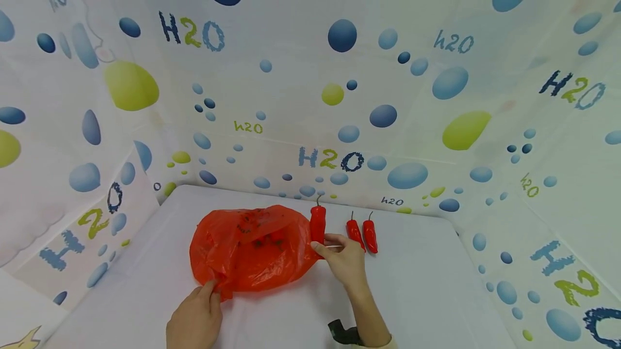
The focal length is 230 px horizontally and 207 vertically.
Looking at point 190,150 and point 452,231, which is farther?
point 452,231

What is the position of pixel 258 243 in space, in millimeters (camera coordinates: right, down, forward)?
(-161, 212, 639)

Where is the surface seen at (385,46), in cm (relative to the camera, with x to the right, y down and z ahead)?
(14.0, -29.0, 47.5)

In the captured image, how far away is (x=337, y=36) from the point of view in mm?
464

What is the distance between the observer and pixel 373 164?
28.23 inches

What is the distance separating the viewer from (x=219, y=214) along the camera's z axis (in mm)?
595

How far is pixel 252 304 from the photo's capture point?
0.542m

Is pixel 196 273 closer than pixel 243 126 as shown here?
Yes

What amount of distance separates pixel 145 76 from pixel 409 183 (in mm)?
809

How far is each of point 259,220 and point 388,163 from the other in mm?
421

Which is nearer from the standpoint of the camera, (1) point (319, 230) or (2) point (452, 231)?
(1) point (319, 230)

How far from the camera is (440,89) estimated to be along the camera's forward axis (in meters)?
0.538

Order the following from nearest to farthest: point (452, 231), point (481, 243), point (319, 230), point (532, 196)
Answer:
1. point (319, 230)
2. point (532, 196)
3. point (481, 243)
4. point (452, 231)

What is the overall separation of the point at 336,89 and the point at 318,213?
0.323 metres

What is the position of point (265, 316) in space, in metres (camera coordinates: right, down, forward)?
(-0.117, 0.359, 0.525)

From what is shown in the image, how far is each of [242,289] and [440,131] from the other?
67.4cm

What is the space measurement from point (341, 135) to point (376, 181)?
0.769 ft

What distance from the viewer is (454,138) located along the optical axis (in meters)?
0.631

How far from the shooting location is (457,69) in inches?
19.94

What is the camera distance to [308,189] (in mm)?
819

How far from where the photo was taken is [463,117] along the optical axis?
58.8 centimetres

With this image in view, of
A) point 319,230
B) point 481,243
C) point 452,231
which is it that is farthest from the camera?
point 452,231

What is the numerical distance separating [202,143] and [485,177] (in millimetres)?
880
